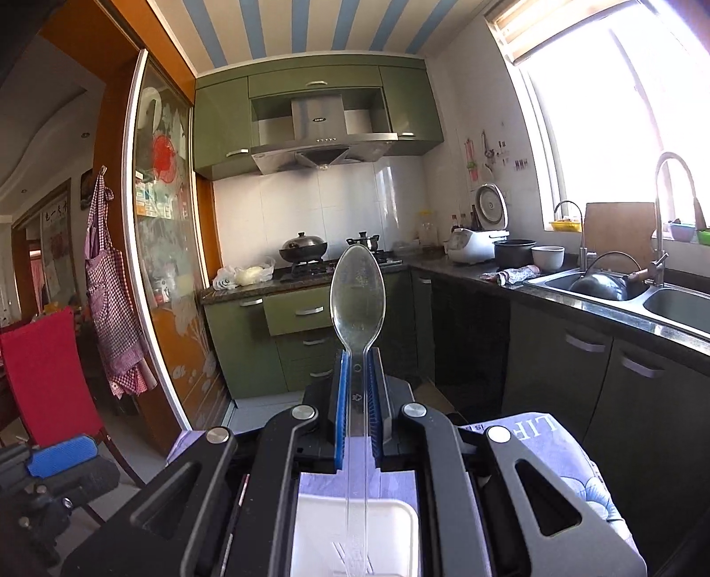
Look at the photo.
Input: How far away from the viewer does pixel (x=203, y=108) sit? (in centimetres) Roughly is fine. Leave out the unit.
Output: 135
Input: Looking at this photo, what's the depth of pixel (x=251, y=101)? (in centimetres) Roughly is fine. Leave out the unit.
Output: 142
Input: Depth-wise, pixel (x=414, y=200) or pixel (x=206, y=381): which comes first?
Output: pixel (x=206, y=381)
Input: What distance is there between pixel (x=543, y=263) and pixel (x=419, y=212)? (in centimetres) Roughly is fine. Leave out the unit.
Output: 140
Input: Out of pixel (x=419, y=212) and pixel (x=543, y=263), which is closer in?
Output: pixel (x=543, y=263)
